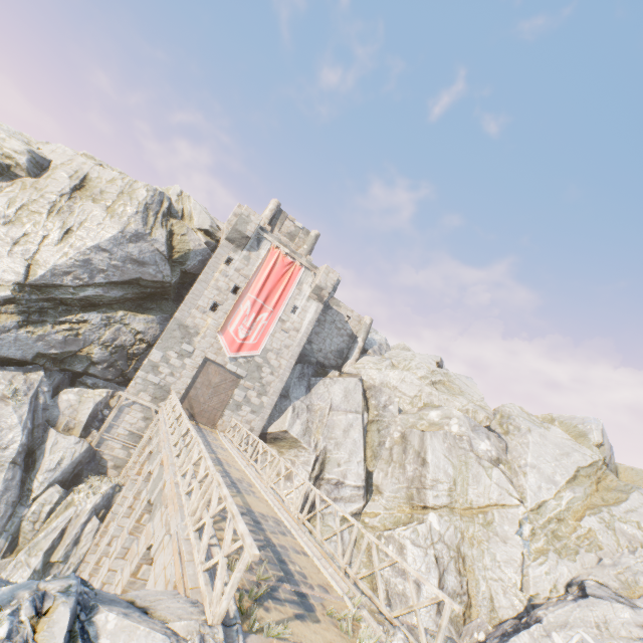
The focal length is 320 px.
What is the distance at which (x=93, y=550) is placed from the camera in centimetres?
1531

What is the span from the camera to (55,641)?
10.1 feet

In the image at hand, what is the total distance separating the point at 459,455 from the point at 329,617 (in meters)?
19.5

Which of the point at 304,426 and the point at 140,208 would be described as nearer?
the point at 140,208

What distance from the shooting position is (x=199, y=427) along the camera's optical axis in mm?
19734

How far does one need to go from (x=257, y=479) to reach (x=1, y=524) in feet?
38.7

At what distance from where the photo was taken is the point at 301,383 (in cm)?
2683

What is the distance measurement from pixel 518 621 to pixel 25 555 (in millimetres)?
23046

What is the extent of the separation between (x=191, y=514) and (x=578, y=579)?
20411mm

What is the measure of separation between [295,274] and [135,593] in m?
21.9

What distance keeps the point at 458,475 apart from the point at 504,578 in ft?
18.4

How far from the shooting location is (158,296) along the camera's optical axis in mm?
22703

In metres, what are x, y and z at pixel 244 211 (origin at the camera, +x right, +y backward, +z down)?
(-5.53, -23.14, -7.92)

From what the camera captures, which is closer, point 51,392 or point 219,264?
point 51,392

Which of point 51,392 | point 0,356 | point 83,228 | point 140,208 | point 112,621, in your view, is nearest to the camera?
point 112,621

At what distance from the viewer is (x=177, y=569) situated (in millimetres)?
5648

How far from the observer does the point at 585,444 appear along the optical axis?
75.6 ft

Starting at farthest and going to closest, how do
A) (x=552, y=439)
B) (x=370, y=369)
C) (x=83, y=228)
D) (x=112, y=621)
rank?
(x=370, y=369), (x=552, y=439), (x=83, y=228), (x=112, y=621)

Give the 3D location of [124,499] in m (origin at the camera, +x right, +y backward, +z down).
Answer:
(-9.82, -16.00, 8.88)

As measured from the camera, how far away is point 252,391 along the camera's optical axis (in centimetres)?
2297

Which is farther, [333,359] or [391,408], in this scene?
[333,359]

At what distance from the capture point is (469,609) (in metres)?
16.7

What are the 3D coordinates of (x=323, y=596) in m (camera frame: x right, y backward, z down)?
(0.03, -6.68, 5.71)
